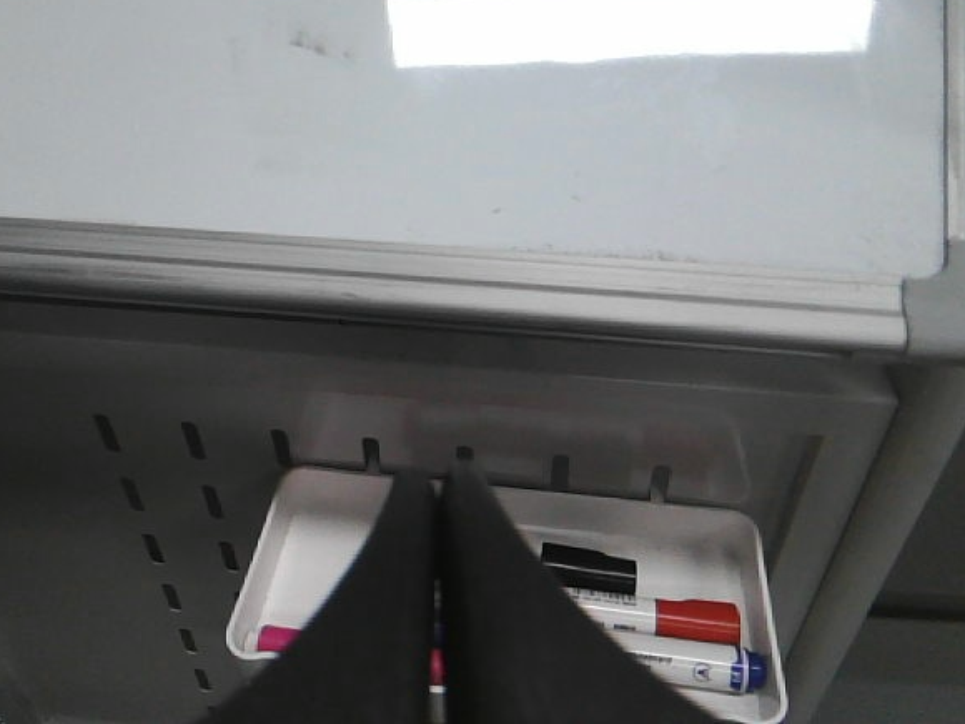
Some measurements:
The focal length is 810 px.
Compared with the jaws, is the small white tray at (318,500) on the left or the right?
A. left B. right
A. left
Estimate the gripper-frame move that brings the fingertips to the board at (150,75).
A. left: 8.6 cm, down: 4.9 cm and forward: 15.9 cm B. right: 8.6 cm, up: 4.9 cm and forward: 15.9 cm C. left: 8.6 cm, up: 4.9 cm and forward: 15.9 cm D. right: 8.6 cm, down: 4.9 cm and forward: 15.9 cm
C. left: 8.6 cm, up: 4.9 cm and forward: 15.9 cm
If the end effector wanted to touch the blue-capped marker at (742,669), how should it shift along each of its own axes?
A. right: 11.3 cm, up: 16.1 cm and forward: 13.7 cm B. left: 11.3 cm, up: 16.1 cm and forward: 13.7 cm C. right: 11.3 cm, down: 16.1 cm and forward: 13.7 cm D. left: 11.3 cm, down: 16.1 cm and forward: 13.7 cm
C. right: 11.3 cm, down: 16.1 cm and forward: 13.7 cm
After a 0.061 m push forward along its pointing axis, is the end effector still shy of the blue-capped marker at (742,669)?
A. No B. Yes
B. Yes
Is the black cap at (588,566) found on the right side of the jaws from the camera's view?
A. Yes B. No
A. Yes
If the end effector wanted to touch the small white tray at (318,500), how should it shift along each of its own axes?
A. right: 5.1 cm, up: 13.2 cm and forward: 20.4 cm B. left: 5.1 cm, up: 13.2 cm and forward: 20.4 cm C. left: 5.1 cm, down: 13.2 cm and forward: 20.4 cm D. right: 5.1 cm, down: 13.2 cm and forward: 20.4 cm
C. left: 5.1 cm, down: 13.2 cm and forward: 20.4 cm
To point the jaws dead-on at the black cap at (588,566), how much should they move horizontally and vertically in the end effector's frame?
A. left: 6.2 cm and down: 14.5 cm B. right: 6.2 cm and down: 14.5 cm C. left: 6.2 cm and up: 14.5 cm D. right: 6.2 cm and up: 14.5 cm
B. right: 6.2 cm and down: 14.5 cm
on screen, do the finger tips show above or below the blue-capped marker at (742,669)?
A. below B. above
B. above
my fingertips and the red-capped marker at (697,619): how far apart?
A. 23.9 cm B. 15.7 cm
A. 23.9 cm
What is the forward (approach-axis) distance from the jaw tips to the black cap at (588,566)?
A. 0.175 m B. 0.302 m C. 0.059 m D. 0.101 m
A. 0.175 m
